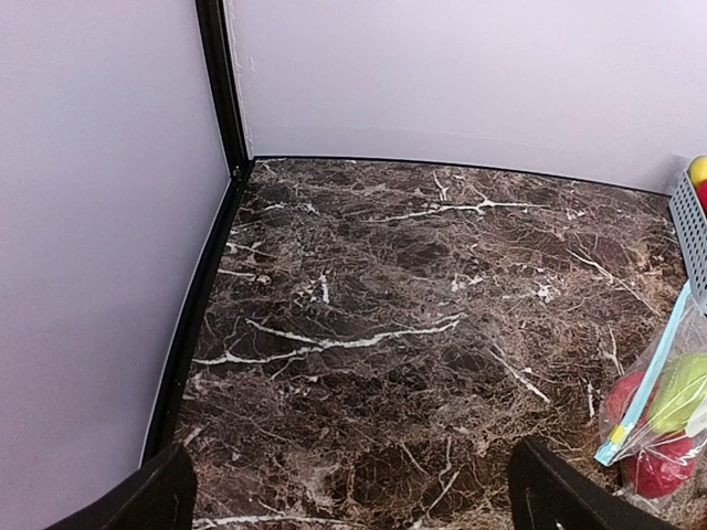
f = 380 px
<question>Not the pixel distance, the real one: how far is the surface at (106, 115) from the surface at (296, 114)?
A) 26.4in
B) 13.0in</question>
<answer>B</answer>
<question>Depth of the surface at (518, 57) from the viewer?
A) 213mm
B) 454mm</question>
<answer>B</answer>
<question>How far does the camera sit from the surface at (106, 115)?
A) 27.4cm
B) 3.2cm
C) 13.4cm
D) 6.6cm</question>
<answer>A</answer>
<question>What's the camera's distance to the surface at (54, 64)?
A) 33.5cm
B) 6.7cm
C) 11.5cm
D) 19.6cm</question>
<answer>D</answer>
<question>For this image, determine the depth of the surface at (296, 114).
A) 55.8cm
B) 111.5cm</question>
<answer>A</answer>
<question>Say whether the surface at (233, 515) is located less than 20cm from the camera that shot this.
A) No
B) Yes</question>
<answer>A</answer>
